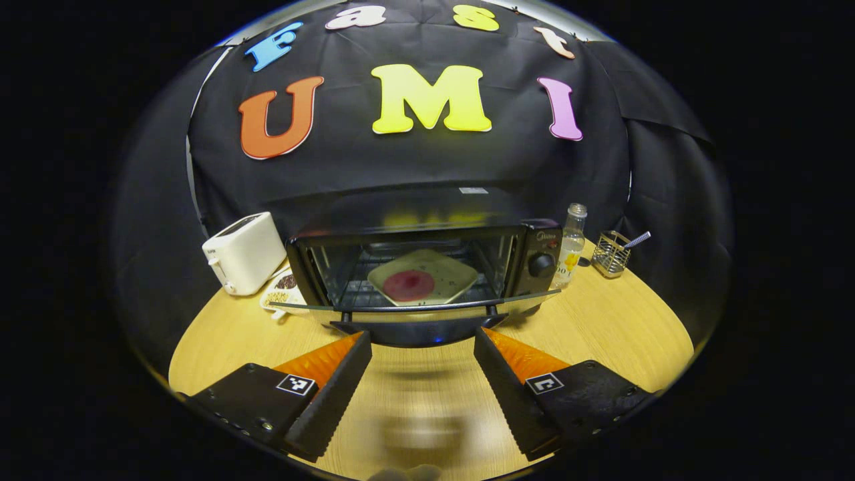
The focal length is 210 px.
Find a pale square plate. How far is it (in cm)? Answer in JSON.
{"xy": [454, 274], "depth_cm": 33.1}
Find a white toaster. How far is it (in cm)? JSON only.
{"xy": [244, 252], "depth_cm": 32.6}
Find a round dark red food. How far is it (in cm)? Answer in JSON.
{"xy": [408, 286], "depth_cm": 31.4}
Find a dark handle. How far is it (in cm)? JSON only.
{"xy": [414, 332], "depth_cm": 14.6}
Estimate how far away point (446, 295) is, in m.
0.294
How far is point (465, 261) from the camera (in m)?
0.368
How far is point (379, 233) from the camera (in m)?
0.200
